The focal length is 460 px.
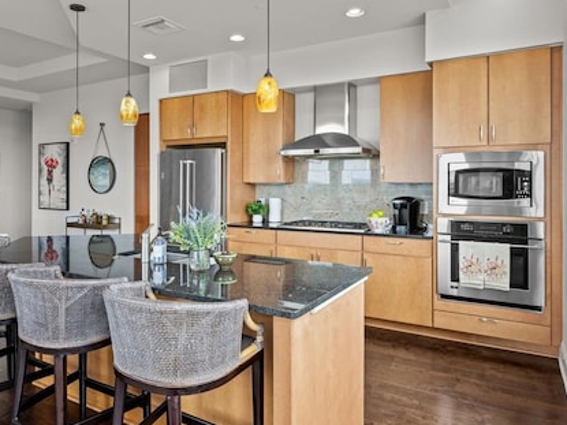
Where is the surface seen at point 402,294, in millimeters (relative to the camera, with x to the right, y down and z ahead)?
(1004, 693, 4107)

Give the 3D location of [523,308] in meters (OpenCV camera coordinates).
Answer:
(1.79, 0.71, 3.69)

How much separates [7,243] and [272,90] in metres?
2.40

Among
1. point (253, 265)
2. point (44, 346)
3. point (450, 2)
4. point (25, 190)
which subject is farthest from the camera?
point (25, 190)

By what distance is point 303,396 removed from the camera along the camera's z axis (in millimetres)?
1889

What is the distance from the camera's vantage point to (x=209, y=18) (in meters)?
3.69

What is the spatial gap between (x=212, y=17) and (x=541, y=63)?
2539 millimetres

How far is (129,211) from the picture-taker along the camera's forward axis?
6306 mm

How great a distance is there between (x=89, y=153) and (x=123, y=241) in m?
3.75

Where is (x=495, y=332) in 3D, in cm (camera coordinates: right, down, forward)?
(162, 92, 380)

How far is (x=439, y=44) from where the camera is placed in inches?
150

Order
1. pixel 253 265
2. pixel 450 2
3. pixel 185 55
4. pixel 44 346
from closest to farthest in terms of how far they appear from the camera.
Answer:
1. pixel 44 346
2. pixel 253 265
3. pixel 450 2
4. pixel 185 55

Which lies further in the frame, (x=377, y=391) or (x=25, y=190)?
(x=25, y=190)

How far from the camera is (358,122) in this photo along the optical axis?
482cm

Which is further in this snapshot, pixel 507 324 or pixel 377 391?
pixel 507 324

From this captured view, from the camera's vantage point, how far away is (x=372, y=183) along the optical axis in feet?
15.7

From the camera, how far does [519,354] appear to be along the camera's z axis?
12.4ft

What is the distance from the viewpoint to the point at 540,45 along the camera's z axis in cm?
350

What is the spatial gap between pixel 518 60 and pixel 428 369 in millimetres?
2387

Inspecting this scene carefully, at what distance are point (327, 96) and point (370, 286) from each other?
193 cm

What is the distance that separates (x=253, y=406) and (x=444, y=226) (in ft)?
8.34

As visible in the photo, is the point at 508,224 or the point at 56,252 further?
the point at 508,224

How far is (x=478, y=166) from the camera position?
148 inches
